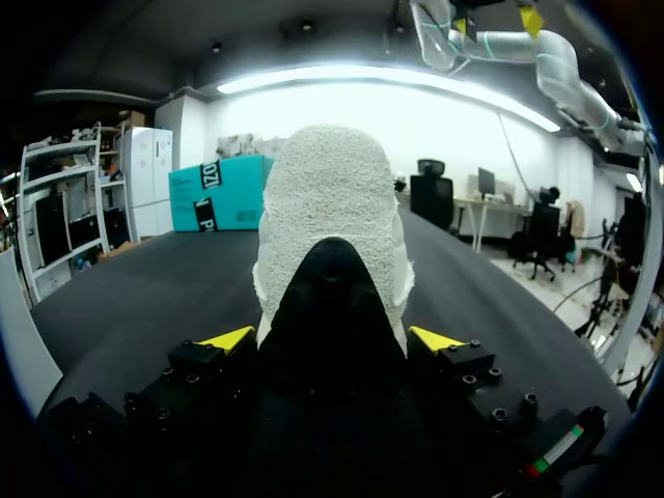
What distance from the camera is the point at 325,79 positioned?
257.2 centimetres

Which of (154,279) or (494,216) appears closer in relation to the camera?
(154,279)

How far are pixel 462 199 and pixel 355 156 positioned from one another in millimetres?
2896

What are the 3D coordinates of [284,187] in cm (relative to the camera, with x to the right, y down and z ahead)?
(-2.2, -3.1, 9.6)

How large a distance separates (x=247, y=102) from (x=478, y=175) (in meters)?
3.732

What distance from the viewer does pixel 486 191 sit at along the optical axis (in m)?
2.535

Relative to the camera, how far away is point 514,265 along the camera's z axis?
82.79 inches

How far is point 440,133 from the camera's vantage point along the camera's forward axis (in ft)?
8.686

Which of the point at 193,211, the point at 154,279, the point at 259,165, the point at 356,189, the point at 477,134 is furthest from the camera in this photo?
the point at 477,134

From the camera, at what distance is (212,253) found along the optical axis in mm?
301

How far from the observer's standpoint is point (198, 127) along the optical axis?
2698 millimetres

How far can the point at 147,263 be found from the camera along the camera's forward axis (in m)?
0.260

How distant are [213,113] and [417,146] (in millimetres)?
3457

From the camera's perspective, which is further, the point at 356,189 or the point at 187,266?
the point at 187,266

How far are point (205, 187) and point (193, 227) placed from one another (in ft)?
0.350

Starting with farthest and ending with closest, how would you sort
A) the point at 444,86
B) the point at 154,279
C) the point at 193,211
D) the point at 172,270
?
the point at 444,86
the point at 193,211
the point at 172,270
the point at 154,279

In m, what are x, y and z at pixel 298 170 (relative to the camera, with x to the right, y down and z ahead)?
(-0.016, -0.039, 0.095)

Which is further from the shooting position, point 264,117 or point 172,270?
point 264,117

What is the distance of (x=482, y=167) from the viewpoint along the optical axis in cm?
269.9

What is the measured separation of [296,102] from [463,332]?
3.584 m

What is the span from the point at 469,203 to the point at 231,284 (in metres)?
3.002

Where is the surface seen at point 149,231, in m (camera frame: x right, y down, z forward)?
(-2.534, -0.318, 2.247)

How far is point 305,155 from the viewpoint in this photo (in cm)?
9.4
